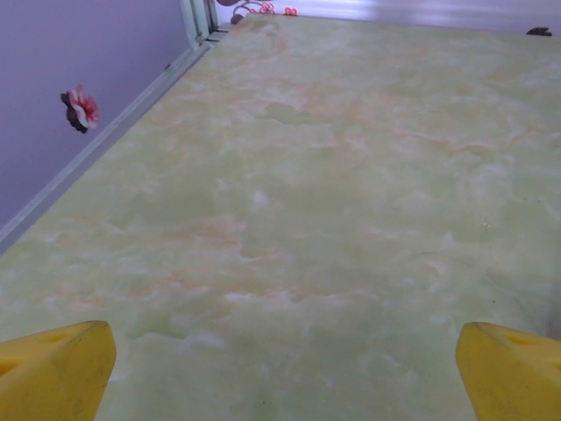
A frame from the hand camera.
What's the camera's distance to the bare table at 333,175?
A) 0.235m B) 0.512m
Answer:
A
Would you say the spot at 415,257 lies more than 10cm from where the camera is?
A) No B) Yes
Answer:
B
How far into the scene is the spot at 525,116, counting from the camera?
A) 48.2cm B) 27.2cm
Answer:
B
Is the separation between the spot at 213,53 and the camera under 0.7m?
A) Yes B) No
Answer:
A
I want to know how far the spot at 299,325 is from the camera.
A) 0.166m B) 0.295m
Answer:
A
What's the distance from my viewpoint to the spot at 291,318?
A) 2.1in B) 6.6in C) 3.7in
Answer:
B
